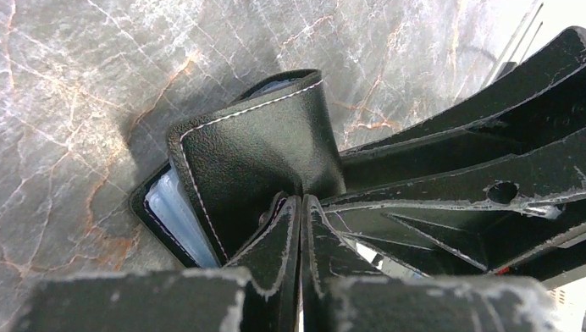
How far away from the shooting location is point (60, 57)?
99 millimetres

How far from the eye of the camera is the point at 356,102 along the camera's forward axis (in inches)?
8.10

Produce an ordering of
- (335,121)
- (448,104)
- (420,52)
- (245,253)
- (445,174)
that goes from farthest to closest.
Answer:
(448,104)
(420,52)
(335,121)
(445,174)
(245,253)

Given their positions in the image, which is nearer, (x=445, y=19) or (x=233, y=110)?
(x=233, y=110)

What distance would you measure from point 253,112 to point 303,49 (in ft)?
0.200

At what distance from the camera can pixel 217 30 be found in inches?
5.23

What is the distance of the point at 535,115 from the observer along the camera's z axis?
0.132 meters

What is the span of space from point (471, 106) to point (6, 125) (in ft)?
0.499

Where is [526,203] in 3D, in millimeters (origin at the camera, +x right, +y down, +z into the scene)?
(74, 12, 114)

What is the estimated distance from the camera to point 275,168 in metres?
0.133

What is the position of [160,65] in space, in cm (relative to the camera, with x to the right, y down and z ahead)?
(-4.3, -3.3, 11.9)

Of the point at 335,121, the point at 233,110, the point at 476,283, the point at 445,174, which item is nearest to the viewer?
the point at 476,283

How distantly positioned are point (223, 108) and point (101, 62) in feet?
0.122

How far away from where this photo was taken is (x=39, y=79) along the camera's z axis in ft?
0.315

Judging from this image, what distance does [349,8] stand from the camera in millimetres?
189

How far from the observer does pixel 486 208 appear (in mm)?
122

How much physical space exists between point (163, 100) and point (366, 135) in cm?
13.0

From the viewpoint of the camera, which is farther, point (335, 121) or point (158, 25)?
point (335, 121)

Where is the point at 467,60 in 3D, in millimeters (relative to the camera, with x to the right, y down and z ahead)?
(163, -98, 332)

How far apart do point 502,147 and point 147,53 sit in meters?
0.135

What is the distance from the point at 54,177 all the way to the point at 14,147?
0.012 m

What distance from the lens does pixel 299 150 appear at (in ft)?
0.456

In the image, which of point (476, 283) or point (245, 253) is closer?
point (476, 283)
